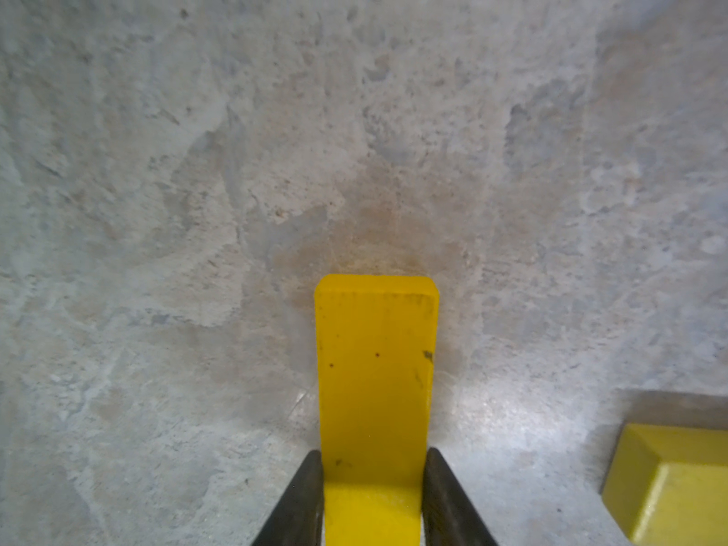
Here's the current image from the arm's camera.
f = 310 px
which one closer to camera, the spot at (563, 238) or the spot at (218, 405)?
The spot at (563, 238), I think.

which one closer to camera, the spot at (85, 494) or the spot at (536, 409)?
The spot at (536, 409), I think.

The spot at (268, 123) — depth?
Estimated at 76mm.

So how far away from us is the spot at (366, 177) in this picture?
It's about 77mm away.

